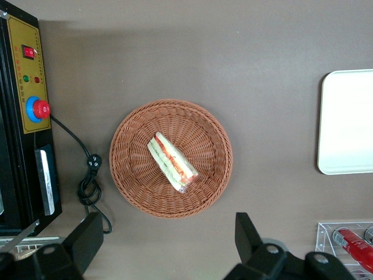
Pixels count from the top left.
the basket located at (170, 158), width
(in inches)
11.4

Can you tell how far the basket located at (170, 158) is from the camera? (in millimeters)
500

